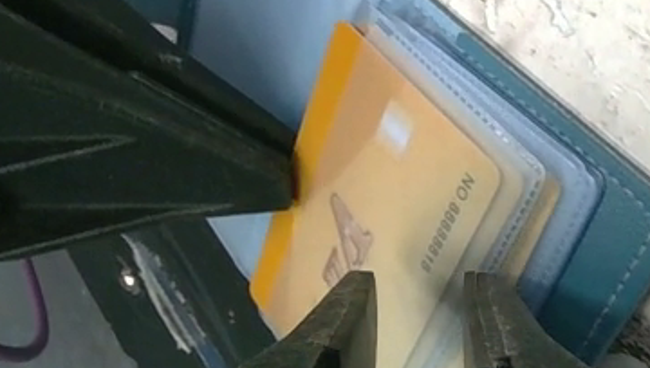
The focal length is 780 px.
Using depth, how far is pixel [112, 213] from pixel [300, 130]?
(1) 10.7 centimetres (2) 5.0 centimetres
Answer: (2) 5.0 centimetres
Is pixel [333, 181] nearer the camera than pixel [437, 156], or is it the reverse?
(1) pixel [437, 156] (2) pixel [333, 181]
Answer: (1) pixel [437, 156]
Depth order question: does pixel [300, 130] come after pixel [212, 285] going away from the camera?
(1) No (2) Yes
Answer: (1) No
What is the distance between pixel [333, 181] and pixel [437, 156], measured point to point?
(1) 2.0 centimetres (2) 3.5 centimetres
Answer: (2) 3.5 centimetres
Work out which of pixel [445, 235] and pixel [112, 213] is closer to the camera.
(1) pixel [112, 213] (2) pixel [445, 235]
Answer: (2) pixel [445, 235]
